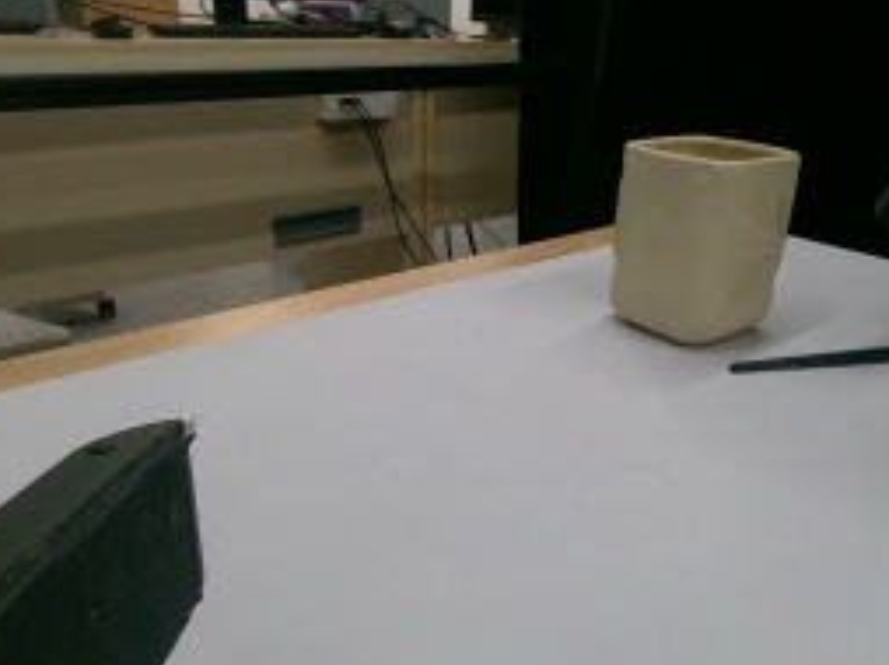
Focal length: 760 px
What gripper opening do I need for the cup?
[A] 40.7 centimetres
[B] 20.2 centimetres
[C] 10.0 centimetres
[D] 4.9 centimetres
C
